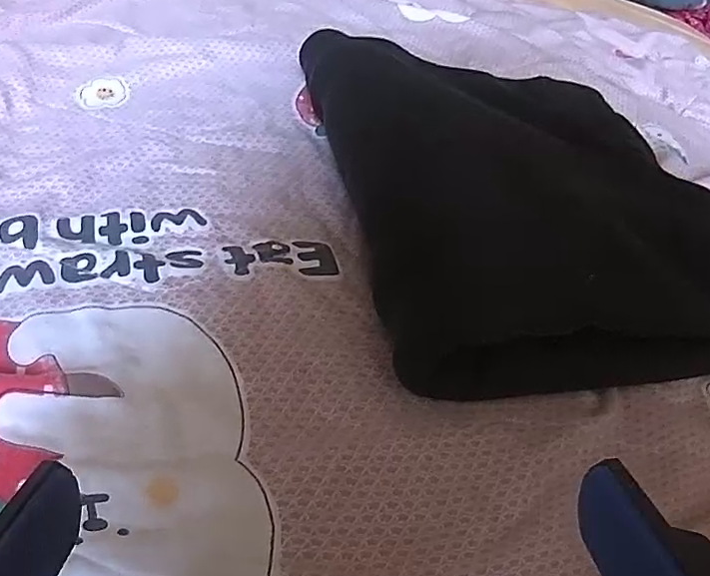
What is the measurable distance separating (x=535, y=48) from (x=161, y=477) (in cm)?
53.7

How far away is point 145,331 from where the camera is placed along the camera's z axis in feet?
0.768

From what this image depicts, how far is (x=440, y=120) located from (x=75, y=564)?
24.9 cm

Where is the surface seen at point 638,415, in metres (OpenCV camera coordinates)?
(0.125, 0.055, 0.245)

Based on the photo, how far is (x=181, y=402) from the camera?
0.695ft

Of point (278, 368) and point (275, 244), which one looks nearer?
point (278, 368)

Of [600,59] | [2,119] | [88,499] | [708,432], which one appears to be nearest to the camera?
[88,499]

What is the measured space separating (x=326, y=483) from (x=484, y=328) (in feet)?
0.254

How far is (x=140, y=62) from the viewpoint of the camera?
38.3 centimetres

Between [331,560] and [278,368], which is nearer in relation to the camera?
[331,560]

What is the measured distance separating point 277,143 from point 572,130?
174mm

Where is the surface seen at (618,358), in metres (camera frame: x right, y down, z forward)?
(0.115, 0.030, 0.248)

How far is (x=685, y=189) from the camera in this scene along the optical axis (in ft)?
0.937

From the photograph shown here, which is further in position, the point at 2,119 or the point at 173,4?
the point at 173,4

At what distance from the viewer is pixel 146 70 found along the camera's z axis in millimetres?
380

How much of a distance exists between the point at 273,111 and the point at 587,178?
7.95 inches

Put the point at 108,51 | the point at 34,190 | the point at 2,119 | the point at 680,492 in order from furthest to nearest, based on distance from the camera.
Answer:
the point at 108,51, the point at 2,119, the point at 34,190, the point at 680,492

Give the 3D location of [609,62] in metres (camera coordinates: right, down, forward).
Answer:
(0.282, -0.248, 0.605)

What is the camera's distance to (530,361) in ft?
0.782

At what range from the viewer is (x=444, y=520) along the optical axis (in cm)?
19.4

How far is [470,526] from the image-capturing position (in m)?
0.194

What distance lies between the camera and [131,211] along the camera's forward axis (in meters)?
0.285

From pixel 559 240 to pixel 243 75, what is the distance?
26.2cm
